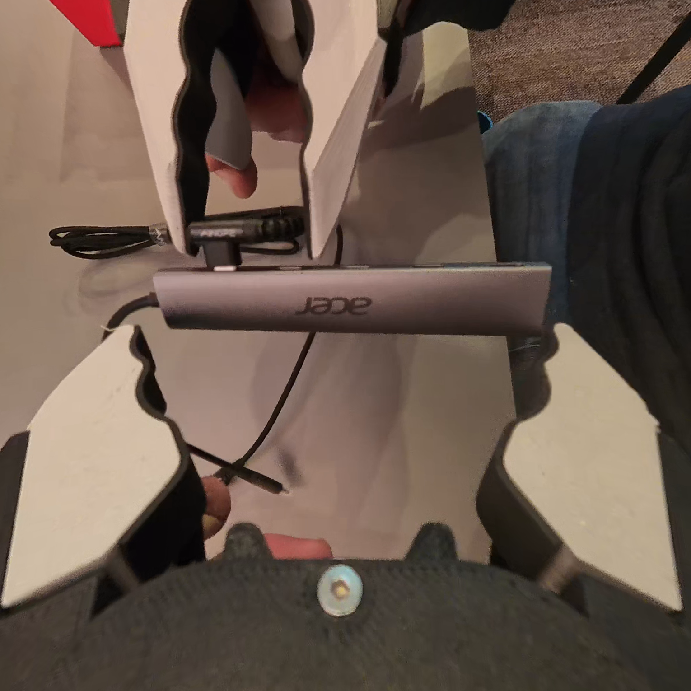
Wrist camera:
So how far away from us is the spot at (274,321) in this picture? Measured from the camera, the spot at (274,321) is 114 mm away.
Which is farther away in this picture, the spot at (540,86) or the spot at (434,249)? Of the spot at (540,86) and the spot at (434,249), the one sitting further away is the spot at (540,86).
What's the depth of the spot at (210,381) in this frame? In camera coordinates, the spot at (210,381) has a depth of 265 mm.
At what distance from the camera does the spot at (654,409) appear? The spot at (654,409) is at a depth of 225 mm.
